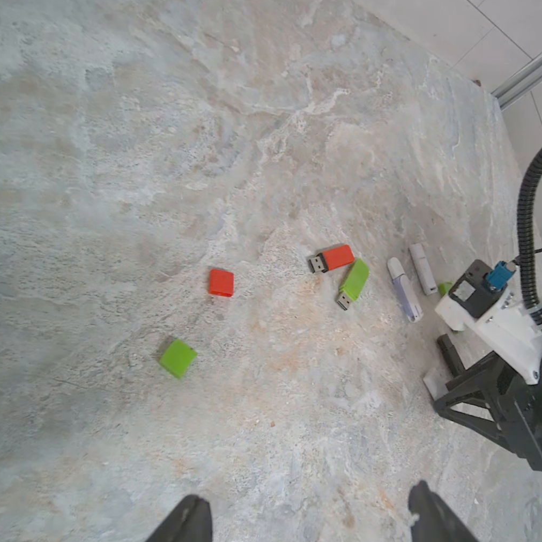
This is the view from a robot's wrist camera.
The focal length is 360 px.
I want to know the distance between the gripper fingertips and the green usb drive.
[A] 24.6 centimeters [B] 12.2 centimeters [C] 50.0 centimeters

[A]

